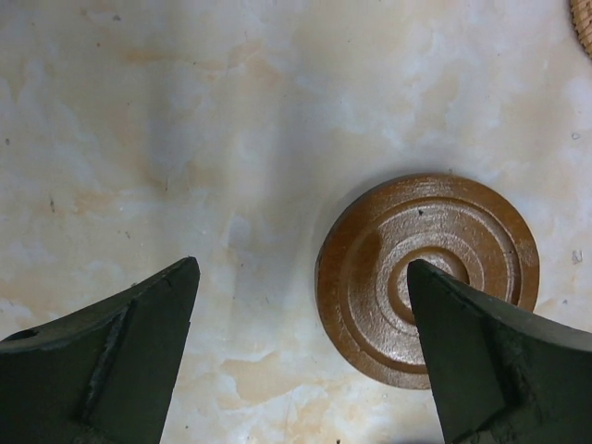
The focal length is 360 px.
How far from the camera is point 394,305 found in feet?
0.591

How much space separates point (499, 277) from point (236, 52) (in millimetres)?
164

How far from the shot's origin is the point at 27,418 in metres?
0.062

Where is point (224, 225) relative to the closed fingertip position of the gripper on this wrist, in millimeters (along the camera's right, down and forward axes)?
(-38, -18, 27)

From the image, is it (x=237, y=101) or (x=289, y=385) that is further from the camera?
(x=289, y=385)

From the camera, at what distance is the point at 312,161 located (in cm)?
17.2

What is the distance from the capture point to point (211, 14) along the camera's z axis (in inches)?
6.31

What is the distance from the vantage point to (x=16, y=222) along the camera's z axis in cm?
17.2

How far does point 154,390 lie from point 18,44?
6.38 inches

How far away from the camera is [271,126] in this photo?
169mm

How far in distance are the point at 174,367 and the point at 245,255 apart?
0.067 metres

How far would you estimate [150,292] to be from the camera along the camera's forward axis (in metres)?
0.106

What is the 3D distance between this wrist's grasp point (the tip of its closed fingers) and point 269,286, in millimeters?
39

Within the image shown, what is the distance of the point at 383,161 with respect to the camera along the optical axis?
17.3 centimetres

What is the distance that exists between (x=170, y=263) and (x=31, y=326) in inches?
3.11

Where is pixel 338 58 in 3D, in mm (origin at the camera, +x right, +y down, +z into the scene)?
(17, -75, 165)

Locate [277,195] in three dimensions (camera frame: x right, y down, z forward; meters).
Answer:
(-0.011, -0.013, 0.175)

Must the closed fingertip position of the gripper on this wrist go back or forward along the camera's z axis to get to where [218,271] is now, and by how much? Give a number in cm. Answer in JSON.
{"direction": "forward", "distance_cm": 3.1}

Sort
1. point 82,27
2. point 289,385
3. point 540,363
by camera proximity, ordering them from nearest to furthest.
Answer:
point 540,363 < point 82,27 < point 289,385

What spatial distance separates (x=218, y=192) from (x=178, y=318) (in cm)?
6.6

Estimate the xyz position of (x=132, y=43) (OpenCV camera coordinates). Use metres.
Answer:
(-0.076, -0.081, 0.161)

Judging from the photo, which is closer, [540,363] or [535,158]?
[540,363]

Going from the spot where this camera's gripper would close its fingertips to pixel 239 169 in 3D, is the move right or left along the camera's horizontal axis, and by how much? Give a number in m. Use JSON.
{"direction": "left", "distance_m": 0.030}

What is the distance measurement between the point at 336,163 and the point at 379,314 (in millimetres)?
78

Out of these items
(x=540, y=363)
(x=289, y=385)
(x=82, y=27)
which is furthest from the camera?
(x=289, y=385)

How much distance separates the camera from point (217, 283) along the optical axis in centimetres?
18.1
